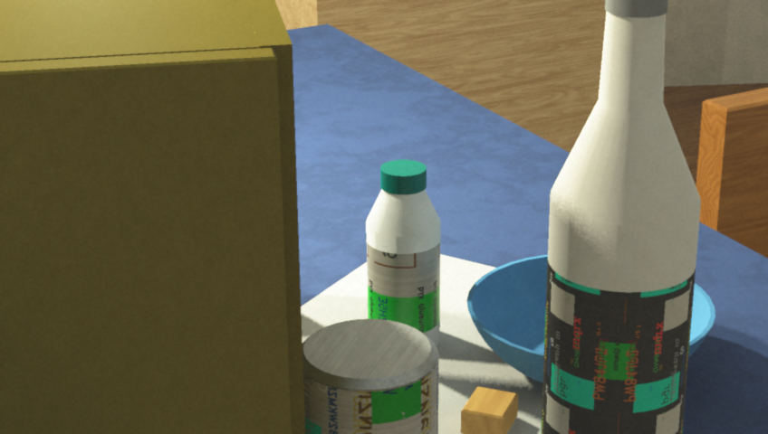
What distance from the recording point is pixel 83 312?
601mm

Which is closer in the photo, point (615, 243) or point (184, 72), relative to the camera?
point (184, 72)

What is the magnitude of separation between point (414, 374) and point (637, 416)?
0.392 ft

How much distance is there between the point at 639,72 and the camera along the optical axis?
71.6cm

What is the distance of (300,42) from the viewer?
1.685 metres

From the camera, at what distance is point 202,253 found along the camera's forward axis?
23.60 inches

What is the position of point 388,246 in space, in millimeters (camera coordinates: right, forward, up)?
(3, 962, -19)

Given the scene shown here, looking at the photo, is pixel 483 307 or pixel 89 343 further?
pixel 483 307

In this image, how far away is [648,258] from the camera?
731mm

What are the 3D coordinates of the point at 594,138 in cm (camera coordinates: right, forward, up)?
(10.4, 73.3, 3.9)

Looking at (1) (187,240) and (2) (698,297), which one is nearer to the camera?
(1) (187,240)

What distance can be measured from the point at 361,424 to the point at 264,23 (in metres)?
0.227

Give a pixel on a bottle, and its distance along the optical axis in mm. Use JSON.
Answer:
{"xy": [404, 250], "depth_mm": 961}

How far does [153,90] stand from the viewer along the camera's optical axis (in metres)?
0.570

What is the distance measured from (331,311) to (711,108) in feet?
3.421

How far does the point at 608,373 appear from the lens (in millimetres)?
756

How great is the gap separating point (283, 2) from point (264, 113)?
220.8 centimetres

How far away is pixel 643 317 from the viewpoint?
29.26 inches
